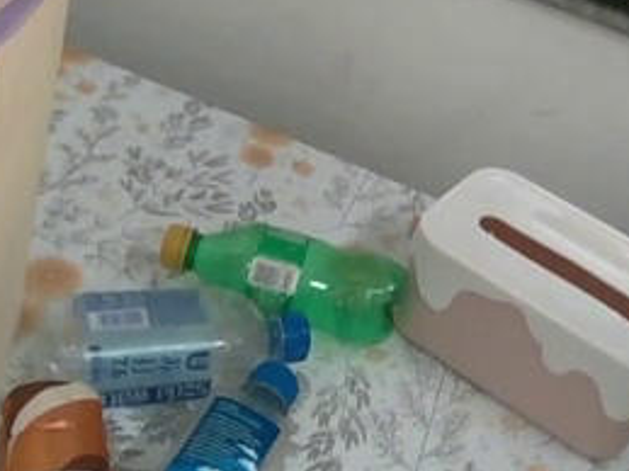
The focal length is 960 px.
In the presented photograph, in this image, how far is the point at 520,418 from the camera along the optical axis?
2.076 feet

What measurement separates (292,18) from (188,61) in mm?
130

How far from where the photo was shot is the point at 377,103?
93.2cm

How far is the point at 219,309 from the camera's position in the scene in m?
0.58

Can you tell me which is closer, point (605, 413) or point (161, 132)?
point (605, 413)

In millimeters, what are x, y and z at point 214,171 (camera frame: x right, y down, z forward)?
(-79, -52, 766)

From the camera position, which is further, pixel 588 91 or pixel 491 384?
pixel 588 91

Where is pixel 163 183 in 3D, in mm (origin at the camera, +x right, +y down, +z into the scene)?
(-116, -41, 740)

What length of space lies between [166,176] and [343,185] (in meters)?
0.14

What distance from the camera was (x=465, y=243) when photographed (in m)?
0.62

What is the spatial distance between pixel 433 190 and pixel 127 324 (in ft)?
1.56

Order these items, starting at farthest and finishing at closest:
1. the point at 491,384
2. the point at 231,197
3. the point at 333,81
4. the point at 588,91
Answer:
the point at 333,81
the point at 588,91
the point at 231,197
the point at 491,384

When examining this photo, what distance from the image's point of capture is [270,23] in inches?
36.45

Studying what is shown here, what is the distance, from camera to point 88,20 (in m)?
0.99

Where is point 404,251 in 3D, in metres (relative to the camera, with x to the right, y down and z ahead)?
(0.070, 0.012, 0.741)

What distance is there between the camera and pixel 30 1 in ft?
1.14

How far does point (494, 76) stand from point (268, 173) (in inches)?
9.55

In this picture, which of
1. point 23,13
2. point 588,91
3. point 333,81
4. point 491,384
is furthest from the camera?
point 333,81

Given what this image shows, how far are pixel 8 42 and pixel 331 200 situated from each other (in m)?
0.45

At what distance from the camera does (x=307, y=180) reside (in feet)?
2.58

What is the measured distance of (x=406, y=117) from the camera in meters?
0.93

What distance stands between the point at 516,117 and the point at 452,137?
0.07 m
